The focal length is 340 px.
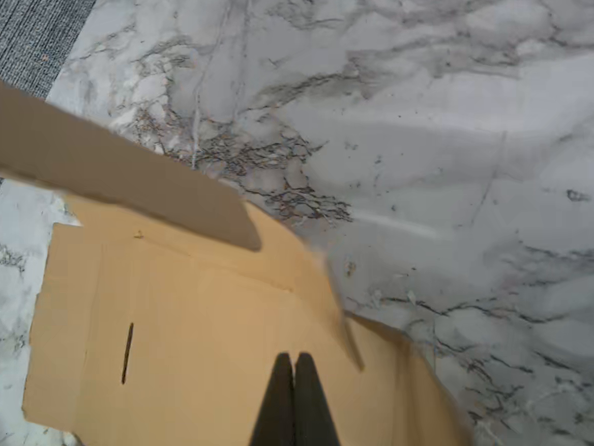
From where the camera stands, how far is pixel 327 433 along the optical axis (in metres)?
0.07

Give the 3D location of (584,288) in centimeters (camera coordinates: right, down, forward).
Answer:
(12.8, 2.6, 15.5)

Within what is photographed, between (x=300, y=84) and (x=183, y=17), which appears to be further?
(x=183, y=17)

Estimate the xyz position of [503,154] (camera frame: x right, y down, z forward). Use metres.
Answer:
(0.114, -0.036, 0.184)

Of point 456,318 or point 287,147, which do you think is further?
point 287,147

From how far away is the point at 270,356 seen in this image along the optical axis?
0.21 m

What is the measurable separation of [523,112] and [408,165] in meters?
0.07

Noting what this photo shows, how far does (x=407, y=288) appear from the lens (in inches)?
7.59

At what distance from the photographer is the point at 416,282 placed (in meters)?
0.19

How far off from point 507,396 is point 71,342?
0.956 ft

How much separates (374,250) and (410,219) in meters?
0.03

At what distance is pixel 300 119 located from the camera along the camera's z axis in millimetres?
264

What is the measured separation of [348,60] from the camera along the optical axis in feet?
0.84

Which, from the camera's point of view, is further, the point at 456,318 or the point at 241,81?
the point at 241,81

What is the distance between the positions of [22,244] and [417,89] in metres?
0.48

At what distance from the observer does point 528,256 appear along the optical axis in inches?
6.63

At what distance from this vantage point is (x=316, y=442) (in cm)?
6.9
